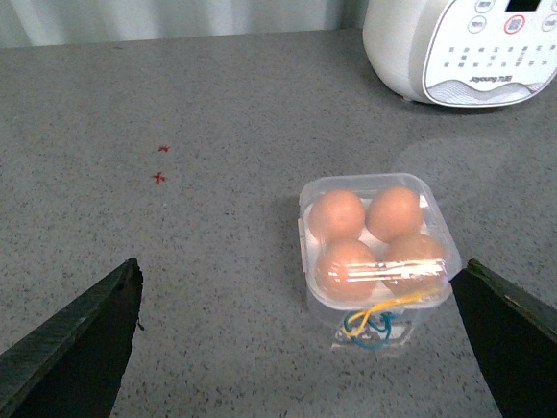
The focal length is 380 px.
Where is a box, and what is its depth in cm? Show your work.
Position in the image: (404, 287)
Opposite edges: (303, 264), (458, 254)
Span in the image = sqrt((458 - 303)^2 + (264 - 254)^2) = 155 px
True span: about 10.1 cm
Distance from the camera = focal length * true span / span in the image = 380 * 10.1 / 155 = 24.8 cm
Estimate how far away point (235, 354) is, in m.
0.261
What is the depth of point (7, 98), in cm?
50.9
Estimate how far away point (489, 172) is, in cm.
39.0
